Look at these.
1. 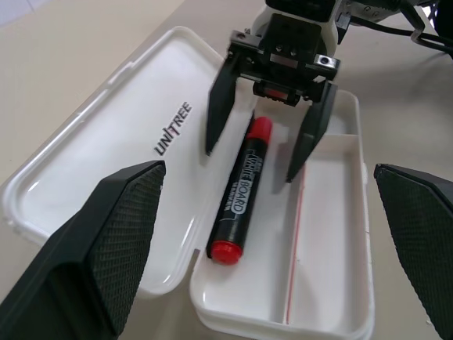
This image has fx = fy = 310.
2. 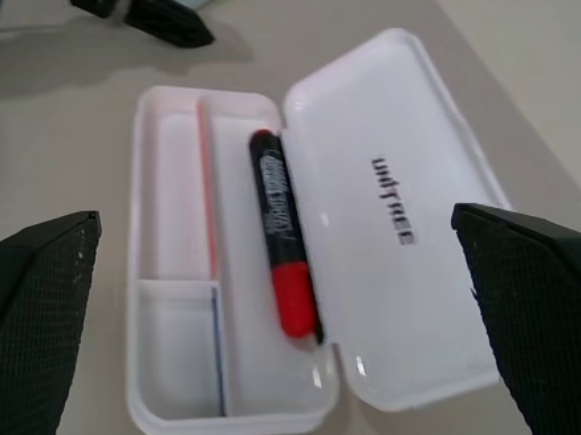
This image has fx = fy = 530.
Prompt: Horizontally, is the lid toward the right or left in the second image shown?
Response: right

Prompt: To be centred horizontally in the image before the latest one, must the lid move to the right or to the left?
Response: right

